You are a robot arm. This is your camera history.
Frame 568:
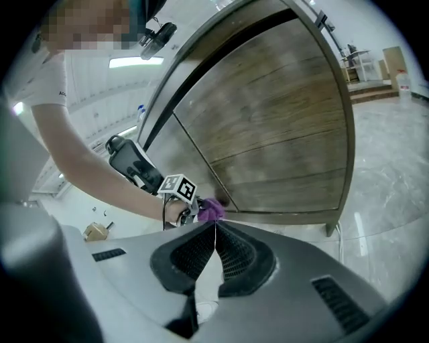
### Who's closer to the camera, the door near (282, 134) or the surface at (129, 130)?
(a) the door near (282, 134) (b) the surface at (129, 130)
a

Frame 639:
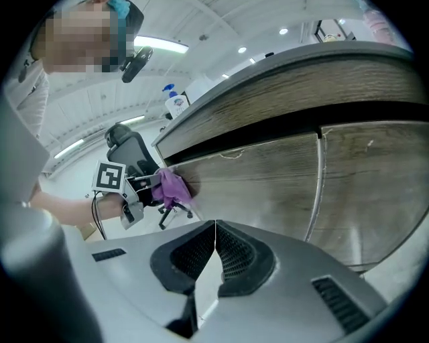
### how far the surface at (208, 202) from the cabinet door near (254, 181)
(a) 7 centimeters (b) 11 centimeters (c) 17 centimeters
c

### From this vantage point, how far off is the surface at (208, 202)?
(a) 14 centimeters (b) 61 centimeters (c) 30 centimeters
c

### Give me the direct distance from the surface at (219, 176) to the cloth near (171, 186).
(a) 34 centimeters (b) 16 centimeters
b

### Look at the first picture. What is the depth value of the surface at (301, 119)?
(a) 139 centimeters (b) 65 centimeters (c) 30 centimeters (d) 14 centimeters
d

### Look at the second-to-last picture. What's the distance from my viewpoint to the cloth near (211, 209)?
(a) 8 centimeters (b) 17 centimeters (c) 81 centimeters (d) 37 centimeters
d

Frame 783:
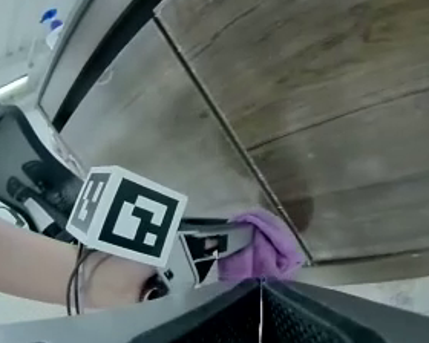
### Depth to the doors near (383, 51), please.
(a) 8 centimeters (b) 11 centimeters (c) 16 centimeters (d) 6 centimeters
c

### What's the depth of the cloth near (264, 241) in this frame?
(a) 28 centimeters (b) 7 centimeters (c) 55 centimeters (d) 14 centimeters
a

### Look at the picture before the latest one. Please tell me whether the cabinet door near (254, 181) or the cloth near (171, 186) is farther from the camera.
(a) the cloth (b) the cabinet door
a

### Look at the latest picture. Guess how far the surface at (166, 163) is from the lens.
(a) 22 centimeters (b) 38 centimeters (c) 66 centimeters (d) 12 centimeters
b

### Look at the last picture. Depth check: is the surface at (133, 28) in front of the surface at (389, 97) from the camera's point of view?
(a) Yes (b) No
b

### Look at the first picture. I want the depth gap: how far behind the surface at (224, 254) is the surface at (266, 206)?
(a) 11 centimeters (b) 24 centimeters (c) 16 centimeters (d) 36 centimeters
b

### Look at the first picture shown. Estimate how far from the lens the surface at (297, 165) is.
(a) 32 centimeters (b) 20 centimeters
b

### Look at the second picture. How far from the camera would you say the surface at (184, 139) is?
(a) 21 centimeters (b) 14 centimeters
a

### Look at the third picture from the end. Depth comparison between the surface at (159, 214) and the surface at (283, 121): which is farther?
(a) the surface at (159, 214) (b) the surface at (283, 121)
a

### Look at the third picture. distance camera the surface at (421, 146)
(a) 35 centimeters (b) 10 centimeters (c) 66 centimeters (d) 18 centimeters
d

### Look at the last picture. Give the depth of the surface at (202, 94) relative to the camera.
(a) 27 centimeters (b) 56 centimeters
a

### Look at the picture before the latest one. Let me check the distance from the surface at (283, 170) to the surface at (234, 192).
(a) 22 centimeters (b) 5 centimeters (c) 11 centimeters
c

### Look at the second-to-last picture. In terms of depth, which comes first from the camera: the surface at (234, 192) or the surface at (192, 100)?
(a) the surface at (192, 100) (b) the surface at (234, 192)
b

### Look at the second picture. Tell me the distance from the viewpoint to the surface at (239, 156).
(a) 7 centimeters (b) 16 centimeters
b

